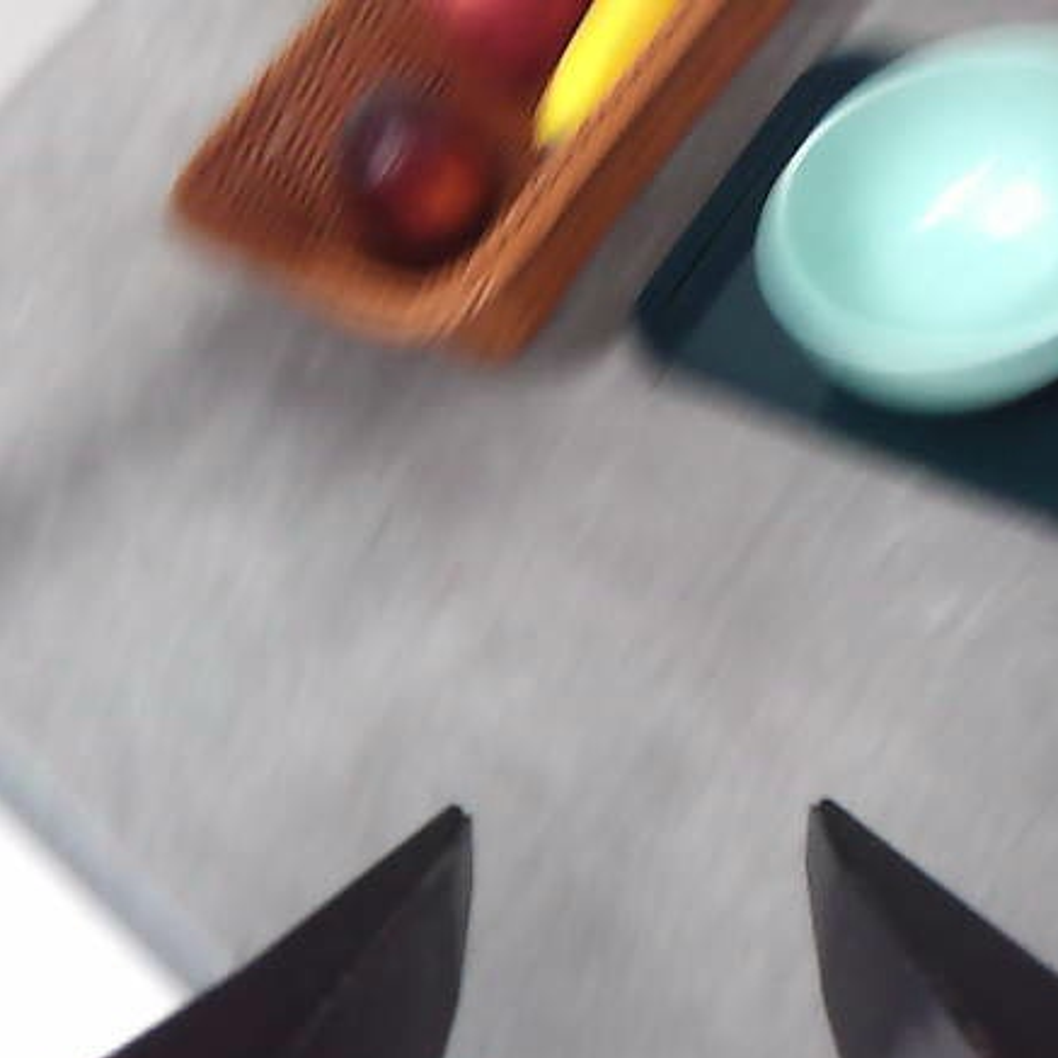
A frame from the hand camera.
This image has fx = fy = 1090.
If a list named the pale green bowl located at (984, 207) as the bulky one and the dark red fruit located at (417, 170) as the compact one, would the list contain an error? no
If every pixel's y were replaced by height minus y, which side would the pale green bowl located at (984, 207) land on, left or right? right
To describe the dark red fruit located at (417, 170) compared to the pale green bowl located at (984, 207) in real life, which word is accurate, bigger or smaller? smaller
